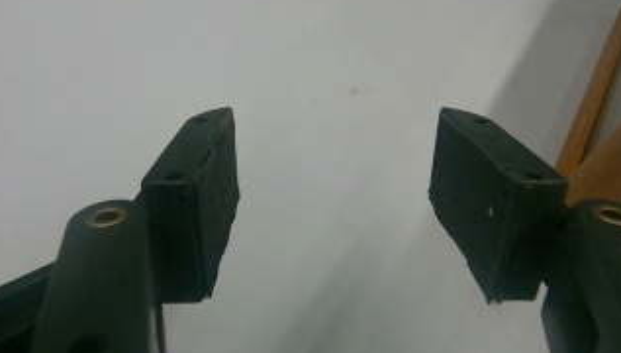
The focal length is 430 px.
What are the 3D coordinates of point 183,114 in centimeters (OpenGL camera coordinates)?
(-5.8, 2.8, -19.2)

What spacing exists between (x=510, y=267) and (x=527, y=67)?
0.577 feet

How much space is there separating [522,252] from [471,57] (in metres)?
0.170

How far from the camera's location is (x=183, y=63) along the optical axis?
0.698 feet

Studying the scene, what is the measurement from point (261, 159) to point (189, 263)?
100mm

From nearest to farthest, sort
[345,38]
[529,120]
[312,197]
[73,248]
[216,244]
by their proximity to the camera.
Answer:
[73,248] < [216,244] < [312,197] < [529,120] < [345,38]

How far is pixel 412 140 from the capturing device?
0.188 m

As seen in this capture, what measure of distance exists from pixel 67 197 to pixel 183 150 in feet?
0.333

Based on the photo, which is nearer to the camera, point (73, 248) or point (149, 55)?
point (73, 248)

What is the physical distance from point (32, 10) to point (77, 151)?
0.119 m

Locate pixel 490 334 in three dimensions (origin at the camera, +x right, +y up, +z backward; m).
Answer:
(0.058, -0.051, -0.138)

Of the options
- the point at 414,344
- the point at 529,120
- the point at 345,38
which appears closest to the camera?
the point at 414,344

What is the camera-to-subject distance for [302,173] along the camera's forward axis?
0.174 metres

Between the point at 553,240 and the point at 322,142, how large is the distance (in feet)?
0.383

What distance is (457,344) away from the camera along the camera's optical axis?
0.136 m

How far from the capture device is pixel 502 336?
0.138 m

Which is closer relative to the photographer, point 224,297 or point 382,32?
point 224,297

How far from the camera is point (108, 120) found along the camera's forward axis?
18.8 cm

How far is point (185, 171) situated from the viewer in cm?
7.9

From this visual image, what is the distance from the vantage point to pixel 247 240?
156 millimetres

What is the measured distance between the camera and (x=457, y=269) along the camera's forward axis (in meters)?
0.152

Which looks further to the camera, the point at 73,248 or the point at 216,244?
the point at 216,244

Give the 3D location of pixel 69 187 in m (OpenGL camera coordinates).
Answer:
(-0.094, -0.004, -0.166)
